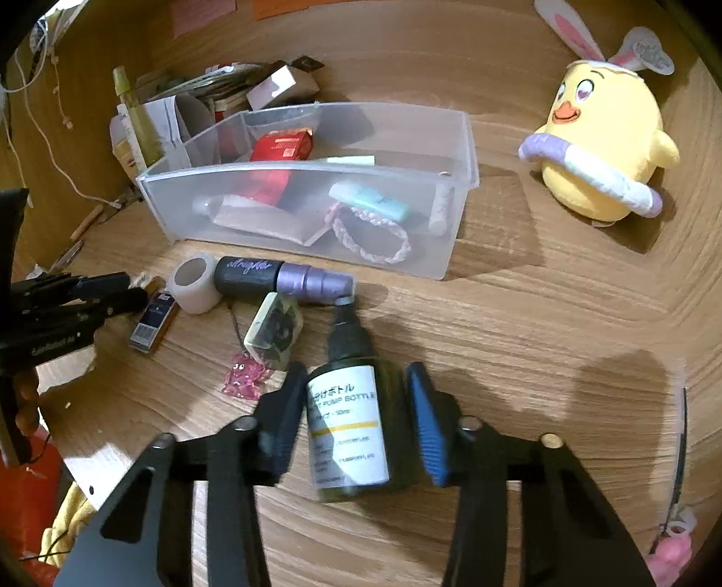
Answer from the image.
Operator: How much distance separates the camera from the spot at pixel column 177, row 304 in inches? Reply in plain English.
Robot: Around 6.8 inches.
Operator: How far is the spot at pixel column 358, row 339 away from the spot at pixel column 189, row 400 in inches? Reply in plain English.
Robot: Somewhere around 4.3 inches.
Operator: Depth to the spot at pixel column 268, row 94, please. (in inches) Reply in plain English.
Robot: That's 11.0 inches.
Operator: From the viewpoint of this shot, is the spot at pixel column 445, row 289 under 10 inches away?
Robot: yes
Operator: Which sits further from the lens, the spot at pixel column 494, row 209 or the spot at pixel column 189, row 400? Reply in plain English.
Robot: Probably the spot at pixel column 494, row 209.
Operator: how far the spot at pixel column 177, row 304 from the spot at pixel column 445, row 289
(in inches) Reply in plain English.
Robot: About 7.3 inches apart.
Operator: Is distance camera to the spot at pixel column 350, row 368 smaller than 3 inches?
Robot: no
